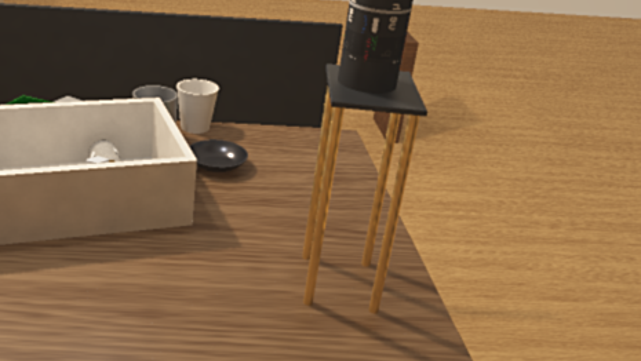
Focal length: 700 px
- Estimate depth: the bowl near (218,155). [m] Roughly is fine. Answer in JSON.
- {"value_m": 1.4}
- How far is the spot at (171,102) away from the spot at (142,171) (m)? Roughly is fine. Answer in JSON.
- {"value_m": 0.3}
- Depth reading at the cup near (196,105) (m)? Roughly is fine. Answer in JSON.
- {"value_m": 1.4}
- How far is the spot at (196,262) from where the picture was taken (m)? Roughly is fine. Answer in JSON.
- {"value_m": 1.1}
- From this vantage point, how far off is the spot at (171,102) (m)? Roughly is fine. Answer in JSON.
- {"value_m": 1.3}
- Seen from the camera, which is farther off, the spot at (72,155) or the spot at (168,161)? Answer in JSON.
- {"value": "spot at (72,155)"}
